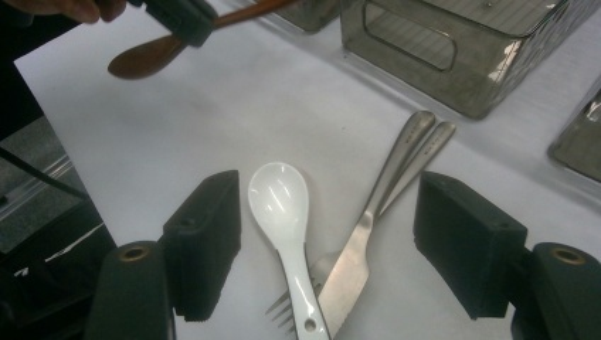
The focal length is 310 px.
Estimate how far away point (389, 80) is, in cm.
27.4
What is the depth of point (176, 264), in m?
0.068
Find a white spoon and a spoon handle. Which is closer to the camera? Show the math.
White spoon: at (278, 194), depth ≈ 22.2 cm
Spoon handle: at (292, 258), depth ≈ 18.6 cm
Comparison: 18.6 < 22.2
Closer to the camera: spoon handle
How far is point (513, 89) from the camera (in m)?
0.246
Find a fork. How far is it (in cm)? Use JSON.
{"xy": [319, 269], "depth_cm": 19.7}
